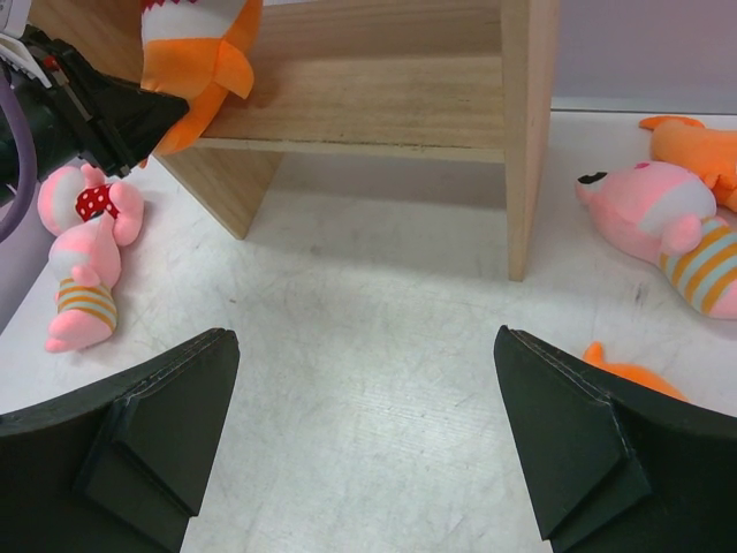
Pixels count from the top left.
Sideways adjustment for the orange fish toy at pixel (198, 40) in cm?

left by 13.7

How far is the pink doll at pixel (653, 207) from the end of the gripper fingers in cm? Leave out the unit.

38.5

From the tips of the fingers, how far forward along the approach axis is the orange fish toy at pixel (198, 40) in cm? Leave out the unit.

31.0

